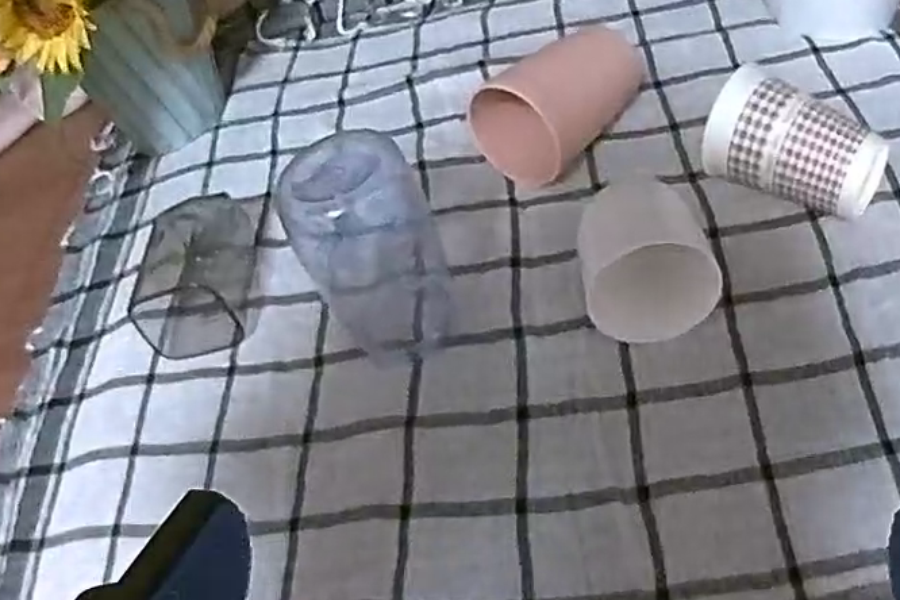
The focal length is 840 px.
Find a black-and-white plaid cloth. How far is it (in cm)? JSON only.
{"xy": [537, 552], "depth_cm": 36.1}
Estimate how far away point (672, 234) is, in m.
0.39
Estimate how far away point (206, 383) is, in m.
0.47
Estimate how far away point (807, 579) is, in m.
0.33
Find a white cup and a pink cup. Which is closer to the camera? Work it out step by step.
White cup: pixel (649, 265), depth ≈ 39.8 cm
Pink cup: pixel (552, 100), depth ≈ 48.9 cm
Comparison: 39.8 < 48.9
Closer: white cup
